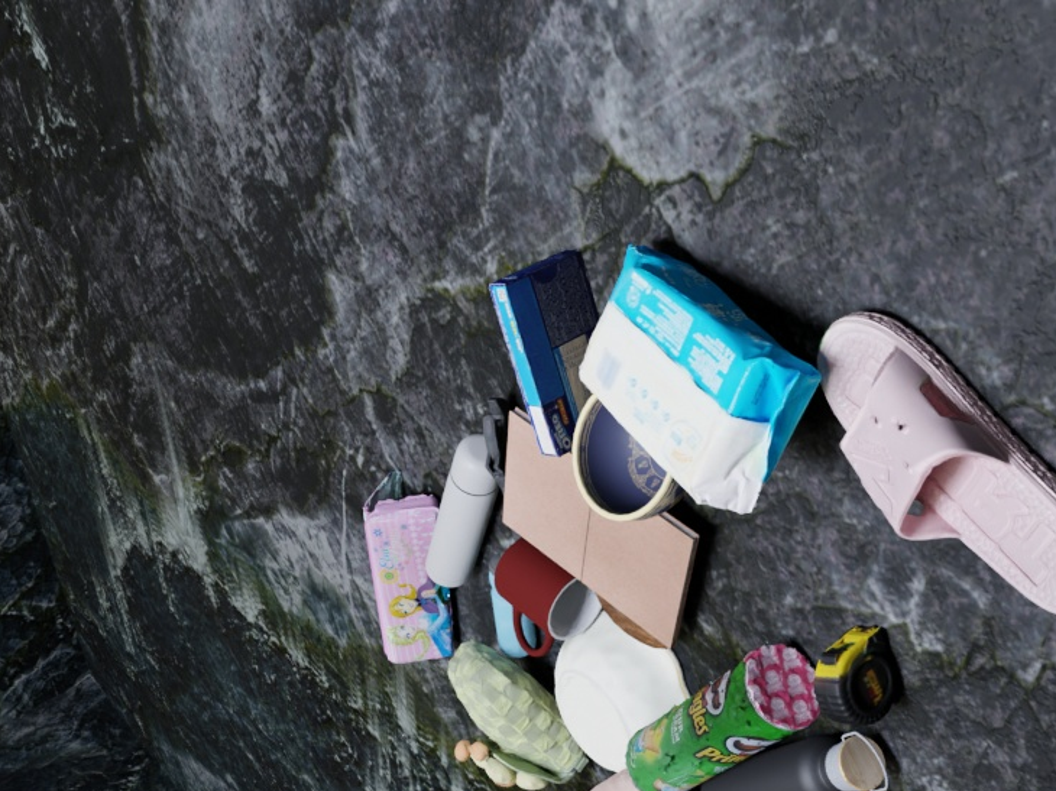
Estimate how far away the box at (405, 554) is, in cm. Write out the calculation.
Edge pixels: (393, 470), (424, 660)
Real size ~ 22.3 cm
Size in pixels = sqrt((424 - 393)**2 + (660 - 470)**2) = 193 px
Focal length ~ 1330 px
Depth = focal length * real size / size in pixels = 1330 * 22.3 / 193 = 153.7 cm
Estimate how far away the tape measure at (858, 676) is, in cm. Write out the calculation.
Edge pixels: (856, 625), (856, 727)
Real size ~ 7.5 cm
Size in pixels = 727 - 625 = 102 px
Depth = focal length * real size / size in pixels = 1330 * 7.5 / 102 = 97.8 cm
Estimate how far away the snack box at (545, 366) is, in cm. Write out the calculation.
Edge pixels: (515, 271), (570, 451)
Real size ~ 15.3 cm
Size in pixels = sqrt((570 - 515)**2 + (451 - 271)**2) = 188 px
Depth = focal length * real size / size in pixels = 1330 * 15.3 / 188 = 108.2 cm
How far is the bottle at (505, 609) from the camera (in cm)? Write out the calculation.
Edge pixels: (495, 566), (510, 657)
Real size ~ 9.7 cm
Size in pixels = sqrt((510 - 495)**2 + (657 - 566)**2) = 92 px
Depth = focal length * real size / size in pixels = 1330 * 9.7 / 92 = 140.2 cm
